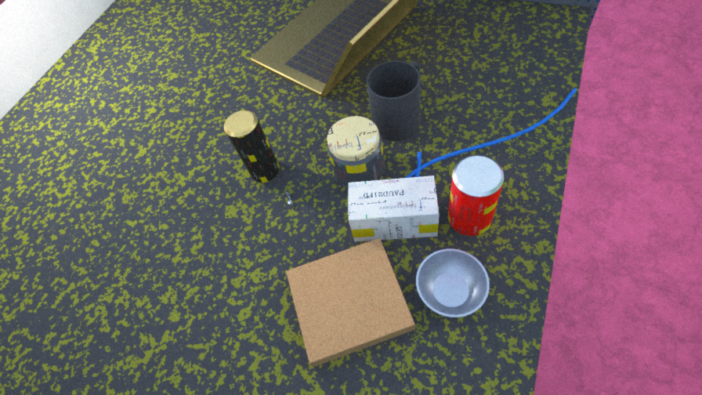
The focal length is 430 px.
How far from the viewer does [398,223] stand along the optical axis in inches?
24.82

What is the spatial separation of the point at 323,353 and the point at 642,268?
4.262 feet

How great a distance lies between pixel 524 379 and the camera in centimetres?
54.8

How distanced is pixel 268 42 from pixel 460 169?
1.895ft

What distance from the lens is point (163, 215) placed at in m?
0.758

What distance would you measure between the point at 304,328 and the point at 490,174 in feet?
1.064

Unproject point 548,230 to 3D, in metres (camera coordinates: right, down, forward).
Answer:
(0.295, 0.049, 0.648)

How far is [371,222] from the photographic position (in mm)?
628

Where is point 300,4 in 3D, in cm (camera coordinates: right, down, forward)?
(-12.0, -45.7, 102.7)

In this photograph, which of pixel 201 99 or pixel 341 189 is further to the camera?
pixel 201 99

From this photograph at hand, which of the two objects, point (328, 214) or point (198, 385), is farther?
point (328, 214)

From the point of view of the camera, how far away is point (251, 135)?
2.172 feet

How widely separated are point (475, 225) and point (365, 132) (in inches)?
8.53

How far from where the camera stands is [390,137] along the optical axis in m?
0.767

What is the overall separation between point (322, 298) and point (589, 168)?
4.630ft

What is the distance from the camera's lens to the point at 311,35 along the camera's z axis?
94.2 centimetres

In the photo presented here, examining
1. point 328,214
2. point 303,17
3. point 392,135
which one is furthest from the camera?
point 303,17

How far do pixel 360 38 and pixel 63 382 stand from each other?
2.200 ft

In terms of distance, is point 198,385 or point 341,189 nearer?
point 198,385

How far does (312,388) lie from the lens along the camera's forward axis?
576 mm

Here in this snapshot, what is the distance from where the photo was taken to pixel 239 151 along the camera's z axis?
691 millimetres

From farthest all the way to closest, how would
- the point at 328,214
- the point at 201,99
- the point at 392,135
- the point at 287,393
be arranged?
the point at 201,99, the point at 392,135, the point at 328,214, the point at 287,393

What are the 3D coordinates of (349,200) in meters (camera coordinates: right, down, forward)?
(-0.002, 0.004, 0.638)
